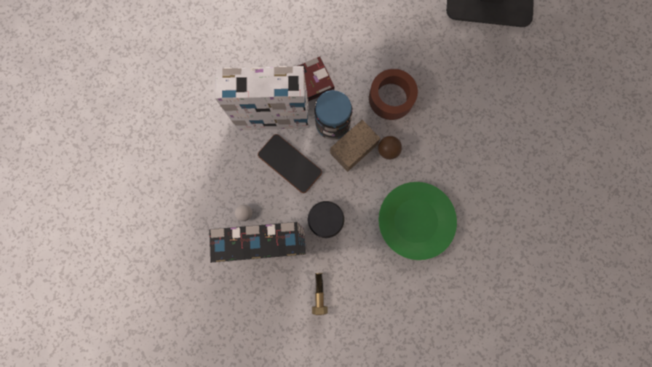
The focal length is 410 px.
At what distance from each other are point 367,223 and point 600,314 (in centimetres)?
56.4

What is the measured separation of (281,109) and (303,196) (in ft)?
0.72

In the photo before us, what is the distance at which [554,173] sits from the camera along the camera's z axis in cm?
98.1

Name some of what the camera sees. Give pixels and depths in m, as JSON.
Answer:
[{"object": "bolt", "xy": [319, 297], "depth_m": 0.912}, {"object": "plate", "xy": [418, 221], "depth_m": 0.960}, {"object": "ball", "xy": [389, 147], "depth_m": 0.937}, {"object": "jar", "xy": [332, 114], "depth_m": 0.889}]

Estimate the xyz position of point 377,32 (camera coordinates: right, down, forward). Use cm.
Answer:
(13.1, -38.7, 104.6)

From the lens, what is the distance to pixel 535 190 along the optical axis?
97.5 cm

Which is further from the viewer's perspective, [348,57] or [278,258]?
[348,57]

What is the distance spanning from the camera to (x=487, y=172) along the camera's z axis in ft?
3.22

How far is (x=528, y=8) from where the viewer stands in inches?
41.08

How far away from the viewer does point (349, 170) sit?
98.1cm

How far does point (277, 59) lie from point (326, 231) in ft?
1.49

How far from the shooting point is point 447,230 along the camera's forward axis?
0.95 metres

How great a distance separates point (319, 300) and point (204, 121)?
510 mm

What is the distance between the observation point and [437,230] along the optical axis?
3.134ft

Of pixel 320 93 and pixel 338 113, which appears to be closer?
pixel 338 113

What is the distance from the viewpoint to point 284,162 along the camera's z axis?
98.1 cm

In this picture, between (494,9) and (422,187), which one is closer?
(422,187)

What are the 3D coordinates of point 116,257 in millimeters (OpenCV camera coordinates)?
(-491, 173, 954)
